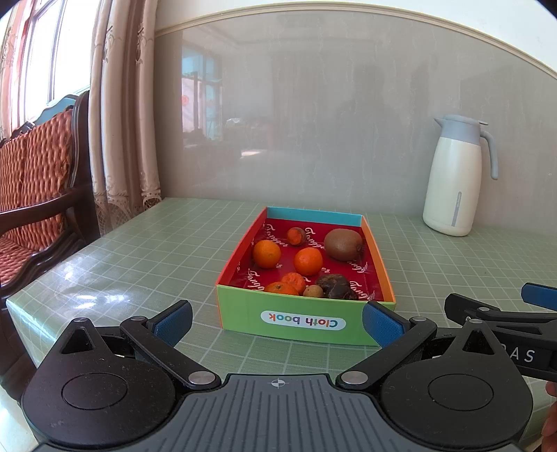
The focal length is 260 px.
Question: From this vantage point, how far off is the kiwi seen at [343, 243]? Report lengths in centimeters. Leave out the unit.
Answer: 36

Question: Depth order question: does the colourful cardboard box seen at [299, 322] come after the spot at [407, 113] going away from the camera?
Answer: no

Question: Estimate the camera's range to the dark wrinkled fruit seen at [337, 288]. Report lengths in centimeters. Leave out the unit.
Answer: 26

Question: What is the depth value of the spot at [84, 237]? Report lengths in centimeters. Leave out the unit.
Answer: 66

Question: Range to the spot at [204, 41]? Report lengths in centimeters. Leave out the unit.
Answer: 54

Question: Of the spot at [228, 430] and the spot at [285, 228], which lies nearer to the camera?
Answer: spot at [228, 430]

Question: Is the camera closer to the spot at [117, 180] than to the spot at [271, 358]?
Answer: no

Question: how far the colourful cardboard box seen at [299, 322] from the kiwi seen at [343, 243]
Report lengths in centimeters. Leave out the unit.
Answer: 17

